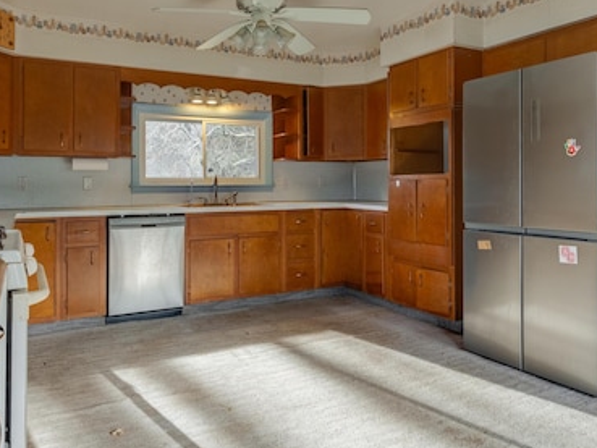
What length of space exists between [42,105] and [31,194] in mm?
759

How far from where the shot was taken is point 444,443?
2.18 metres

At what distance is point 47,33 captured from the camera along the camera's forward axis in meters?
3.79

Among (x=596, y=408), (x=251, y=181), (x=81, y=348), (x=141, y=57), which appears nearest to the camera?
(x=596, y=408)

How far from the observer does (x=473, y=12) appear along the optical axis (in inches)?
147

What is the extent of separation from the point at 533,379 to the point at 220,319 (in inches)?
90.2

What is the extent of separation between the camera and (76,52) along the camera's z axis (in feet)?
12.9

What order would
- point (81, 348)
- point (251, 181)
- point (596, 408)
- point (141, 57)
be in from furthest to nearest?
point (251, 181)
point (141, 57)
point (81, 348)
point (596, 408)

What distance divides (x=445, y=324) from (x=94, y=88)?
3.40 m

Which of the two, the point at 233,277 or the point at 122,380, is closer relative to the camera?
the point at 122,380

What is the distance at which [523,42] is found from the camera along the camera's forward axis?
355 cm

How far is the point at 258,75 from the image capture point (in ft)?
15.8

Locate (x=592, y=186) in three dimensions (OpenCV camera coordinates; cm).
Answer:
(149, -19, 265)

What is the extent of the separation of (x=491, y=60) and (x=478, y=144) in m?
0.94

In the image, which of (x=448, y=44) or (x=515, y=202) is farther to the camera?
(x=448, y=44)

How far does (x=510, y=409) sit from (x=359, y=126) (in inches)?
126

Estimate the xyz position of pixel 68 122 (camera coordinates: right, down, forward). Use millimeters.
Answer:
(-1887, -836, 3920)

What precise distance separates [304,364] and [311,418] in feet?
2.32

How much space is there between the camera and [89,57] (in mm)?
3992

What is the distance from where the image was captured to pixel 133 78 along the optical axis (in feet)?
13.9

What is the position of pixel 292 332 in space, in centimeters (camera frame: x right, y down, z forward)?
(-6, 81, 377)

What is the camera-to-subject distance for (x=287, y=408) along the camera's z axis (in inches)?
97.5

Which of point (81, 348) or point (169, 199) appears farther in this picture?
point (169, 199)
